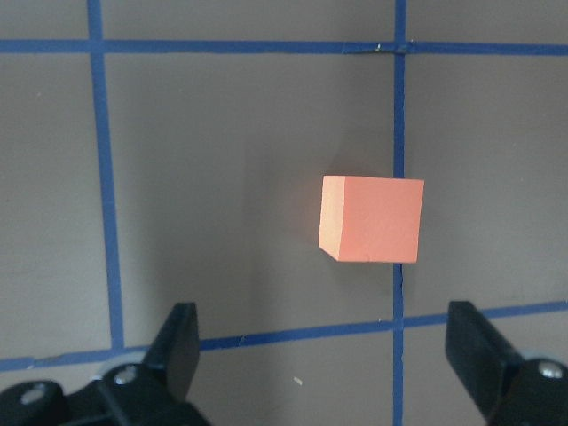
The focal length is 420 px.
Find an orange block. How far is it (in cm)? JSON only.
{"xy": [369, 219], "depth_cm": 29.8}
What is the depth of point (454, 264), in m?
0.378
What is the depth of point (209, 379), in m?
0.352
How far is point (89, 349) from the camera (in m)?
0.334
